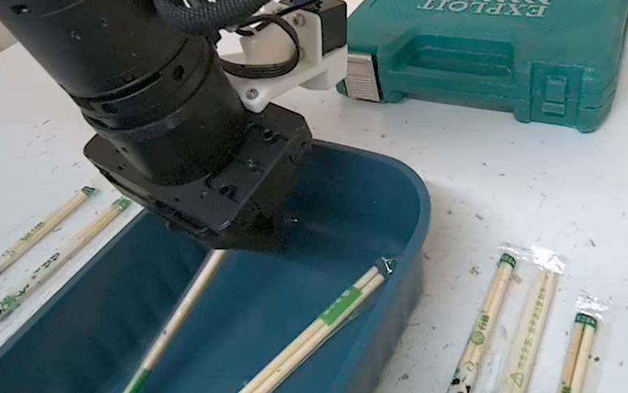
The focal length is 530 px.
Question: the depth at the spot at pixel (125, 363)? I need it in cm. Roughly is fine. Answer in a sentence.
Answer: That's 34 centimetres.

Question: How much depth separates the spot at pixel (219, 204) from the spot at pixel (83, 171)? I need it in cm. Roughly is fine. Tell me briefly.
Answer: 26 centimetres more distance.

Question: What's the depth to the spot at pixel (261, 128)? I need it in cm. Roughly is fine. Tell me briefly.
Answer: 27 centimetres, roughly.

